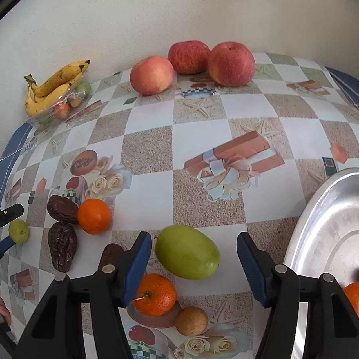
Query: I need to know which is nearer the camera, the point at column 275, row 223 or the brown round fruit at column 191, row 321.
Result: The brown round fruit at column 191, row 321.
Query: I need to know which is nearer the camera, the point at column 245, row 295 or the point at column 76, row 100.
Result: The point at column 245, row 295.
Query: I need to know which is nearer the camera, the point at column 224, row 58 or the point at column 83, row 280.
Result: The point at column 83, row 280.
Query: I need to know which is nearer the camera, the point at column 194, row 69 or the point at column 258, row 204.
Result: The point at column 258, row 204.
Query: Distance of the brown round fruit at column 191, row 321 relative to the point at column 275, row 223? Answer in centimeters. No need to be exact.
Result: About 11 cm.
Query: I want to know how far the point at column 224, row 58 is from the point at column 83, row 280. Answer in centimeters. No need to be exact.
Result: About 27 cm.
Query: what's the real distance the point at column 258, row 204 to the point at column 194, row 69
Answer in centimeters. No need to be exact.
Result: About 24 cm.
